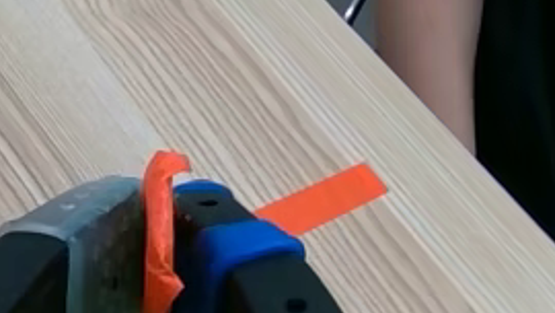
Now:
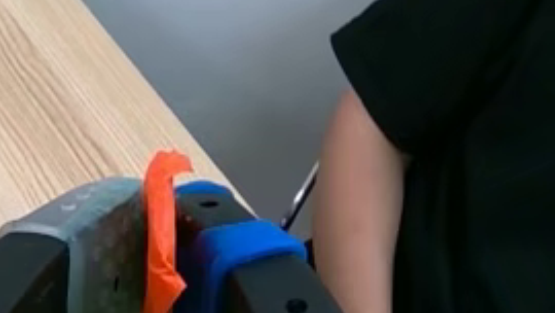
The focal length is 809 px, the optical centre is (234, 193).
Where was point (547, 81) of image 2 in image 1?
out of view
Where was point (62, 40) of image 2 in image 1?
out of view
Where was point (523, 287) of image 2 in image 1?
out of view
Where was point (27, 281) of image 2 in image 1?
on the gripper
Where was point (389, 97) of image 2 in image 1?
out of view
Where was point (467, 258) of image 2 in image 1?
out of view
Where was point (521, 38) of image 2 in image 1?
out of view
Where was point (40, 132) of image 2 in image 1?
out of view
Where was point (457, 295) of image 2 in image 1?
out of view
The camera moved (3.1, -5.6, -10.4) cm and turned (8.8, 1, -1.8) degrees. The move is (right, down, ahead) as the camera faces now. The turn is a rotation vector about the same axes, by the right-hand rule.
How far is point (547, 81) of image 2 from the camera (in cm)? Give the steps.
In image 1: out of view, so can't triangulate
Depth by eye ≈ 62.2 cm
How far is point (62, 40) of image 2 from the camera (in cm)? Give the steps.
In image 1: out of view, so can't triangulate
Depth by eye ≈ 67.0 cm
